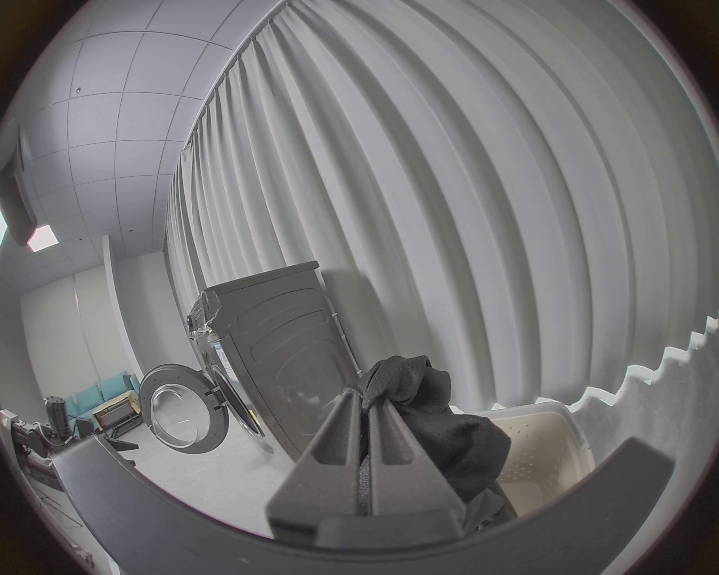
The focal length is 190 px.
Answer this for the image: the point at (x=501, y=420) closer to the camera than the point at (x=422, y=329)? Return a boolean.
true
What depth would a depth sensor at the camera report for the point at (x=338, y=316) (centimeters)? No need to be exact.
81 cm
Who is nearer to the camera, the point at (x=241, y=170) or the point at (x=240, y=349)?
the point at (x=240, y=349)
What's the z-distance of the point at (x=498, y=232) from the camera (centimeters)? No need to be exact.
48 cm
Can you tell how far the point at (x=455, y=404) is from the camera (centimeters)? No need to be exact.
73 cm
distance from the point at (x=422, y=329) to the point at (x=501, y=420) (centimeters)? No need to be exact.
44 cm
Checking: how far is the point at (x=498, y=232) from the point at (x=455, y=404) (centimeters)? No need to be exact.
72 cm
